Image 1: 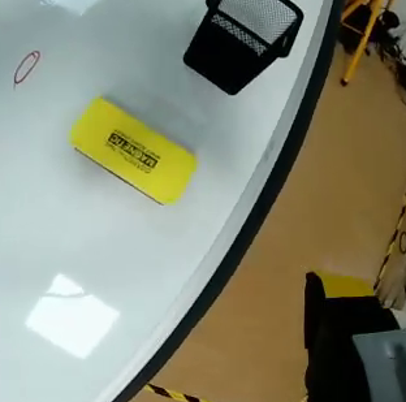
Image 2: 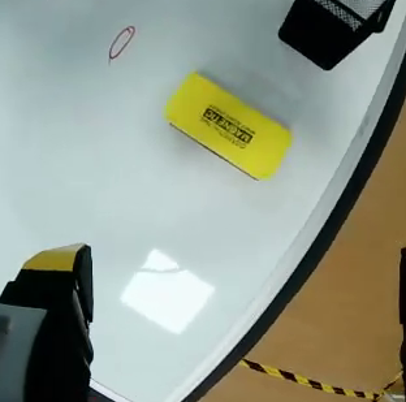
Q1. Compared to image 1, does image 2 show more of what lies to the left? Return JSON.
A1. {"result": "yes"}

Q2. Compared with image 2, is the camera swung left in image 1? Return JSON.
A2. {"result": "no"}

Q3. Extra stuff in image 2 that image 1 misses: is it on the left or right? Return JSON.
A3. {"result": "left"}

